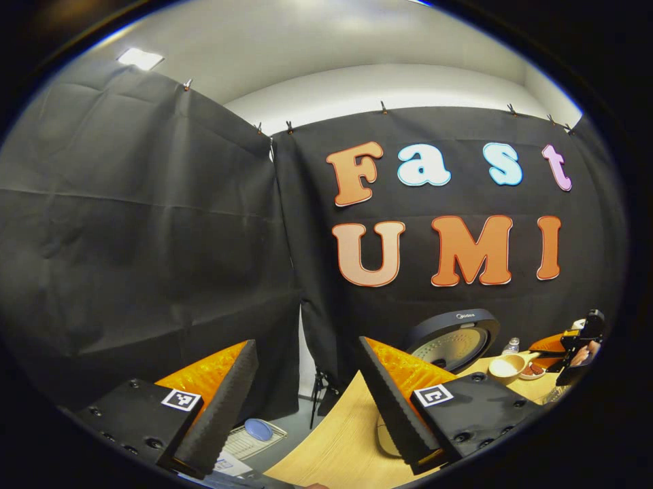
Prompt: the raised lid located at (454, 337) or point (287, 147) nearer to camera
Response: The raised lid located at (454, 337)

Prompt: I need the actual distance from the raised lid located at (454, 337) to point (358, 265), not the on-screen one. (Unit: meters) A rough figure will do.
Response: ~0.69 m

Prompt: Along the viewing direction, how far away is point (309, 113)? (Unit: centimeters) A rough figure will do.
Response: ~117 cm

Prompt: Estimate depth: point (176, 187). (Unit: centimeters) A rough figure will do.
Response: ~53 cm

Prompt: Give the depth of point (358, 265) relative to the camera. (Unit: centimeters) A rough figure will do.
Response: ~104 cm

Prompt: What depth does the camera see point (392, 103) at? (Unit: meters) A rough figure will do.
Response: ~0.96 m

